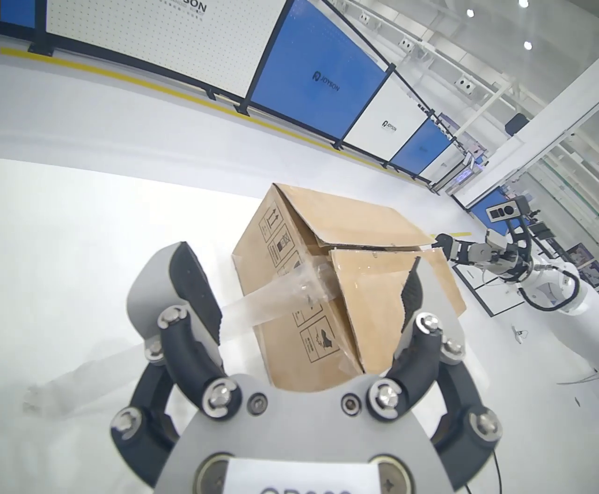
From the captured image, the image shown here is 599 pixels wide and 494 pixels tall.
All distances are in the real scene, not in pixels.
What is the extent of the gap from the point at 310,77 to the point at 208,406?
269.8cm

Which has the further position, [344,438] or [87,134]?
[87,134]

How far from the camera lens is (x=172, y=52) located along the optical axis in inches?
61.87

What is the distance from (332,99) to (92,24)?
6.770 feet

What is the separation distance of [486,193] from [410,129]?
9.263 ft

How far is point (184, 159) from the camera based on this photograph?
135.2cm

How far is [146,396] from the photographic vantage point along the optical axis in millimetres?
72

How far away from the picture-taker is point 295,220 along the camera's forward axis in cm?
26.1

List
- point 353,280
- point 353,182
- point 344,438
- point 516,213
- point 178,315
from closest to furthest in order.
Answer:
1. point 344,438
2. point 178,315
3. point 353,280
4. point 516,213
5. point 353,182

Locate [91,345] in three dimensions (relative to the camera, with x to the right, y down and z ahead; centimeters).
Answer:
(-22.5, 10.4, 22.1)

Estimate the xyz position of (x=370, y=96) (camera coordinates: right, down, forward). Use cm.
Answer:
(77.1, -177.3, 256.1)

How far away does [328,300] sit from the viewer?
0.703 ft

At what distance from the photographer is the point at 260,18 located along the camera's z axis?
161.6 cm

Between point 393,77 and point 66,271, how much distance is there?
3.260 meters

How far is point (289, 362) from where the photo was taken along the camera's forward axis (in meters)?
0.262

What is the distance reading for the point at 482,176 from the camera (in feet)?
14.769

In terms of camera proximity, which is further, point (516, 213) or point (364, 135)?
point (364, 135)

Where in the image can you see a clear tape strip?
(276,296)
